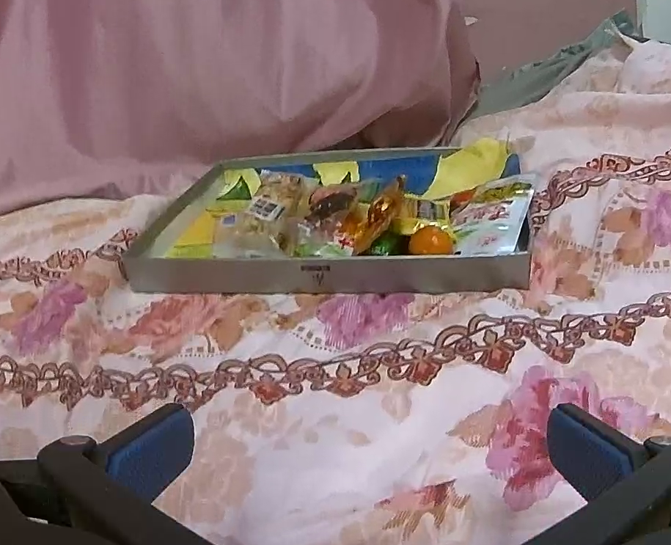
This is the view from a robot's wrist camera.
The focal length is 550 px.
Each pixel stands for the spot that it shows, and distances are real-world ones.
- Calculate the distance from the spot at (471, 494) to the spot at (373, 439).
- about 0.07 metres
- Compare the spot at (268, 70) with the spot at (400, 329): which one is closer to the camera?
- the spot at (400, 329)
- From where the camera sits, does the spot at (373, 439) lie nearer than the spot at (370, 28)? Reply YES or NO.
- YES
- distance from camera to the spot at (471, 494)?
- about 0.24 metres
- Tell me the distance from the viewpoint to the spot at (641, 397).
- about 0.28 metres
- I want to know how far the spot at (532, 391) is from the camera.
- about 0.29 metres
